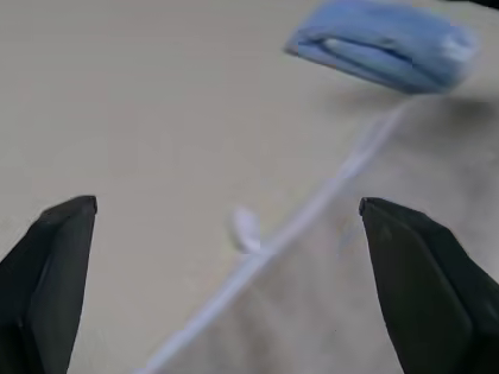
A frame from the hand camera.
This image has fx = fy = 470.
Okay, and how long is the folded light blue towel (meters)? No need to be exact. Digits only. 0.17
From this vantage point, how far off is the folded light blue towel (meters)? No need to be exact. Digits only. 0.50
